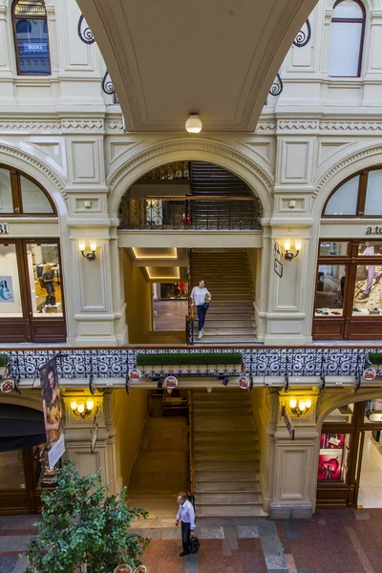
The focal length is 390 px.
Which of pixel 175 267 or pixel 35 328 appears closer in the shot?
pixel 35 328

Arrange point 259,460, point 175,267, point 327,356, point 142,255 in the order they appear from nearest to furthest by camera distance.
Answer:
point 327,356 → point 259,460 → point 142,255 → point 175,267

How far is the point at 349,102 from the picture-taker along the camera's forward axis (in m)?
8.49

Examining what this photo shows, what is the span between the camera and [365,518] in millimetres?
9672

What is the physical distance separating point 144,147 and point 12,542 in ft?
31.0

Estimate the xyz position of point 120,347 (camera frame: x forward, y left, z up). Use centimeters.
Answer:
(823, 149, -128)

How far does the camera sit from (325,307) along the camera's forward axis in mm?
9555

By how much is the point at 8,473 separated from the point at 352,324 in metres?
9.52

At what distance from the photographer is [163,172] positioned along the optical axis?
12.8 metres

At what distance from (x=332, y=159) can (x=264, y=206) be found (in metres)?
1.81

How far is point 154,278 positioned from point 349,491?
34.0 ft

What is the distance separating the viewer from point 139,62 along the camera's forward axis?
535 cm

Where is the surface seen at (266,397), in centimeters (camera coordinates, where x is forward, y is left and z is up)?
(967, -189, -277)

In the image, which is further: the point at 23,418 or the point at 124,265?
the point at 124,265

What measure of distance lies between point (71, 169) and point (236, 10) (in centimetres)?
528

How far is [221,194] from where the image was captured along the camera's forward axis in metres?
11.9

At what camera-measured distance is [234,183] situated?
39.8 feet

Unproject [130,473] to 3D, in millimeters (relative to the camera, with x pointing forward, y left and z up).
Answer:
(11758, 1833, -5642)

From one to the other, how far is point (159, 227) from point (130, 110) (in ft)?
9.68

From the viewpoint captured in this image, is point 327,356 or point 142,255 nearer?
point 327,356

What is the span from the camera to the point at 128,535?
545 centimetres

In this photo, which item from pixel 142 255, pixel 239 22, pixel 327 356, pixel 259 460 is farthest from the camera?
pixel 142 255

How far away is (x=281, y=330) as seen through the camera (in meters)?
9.27
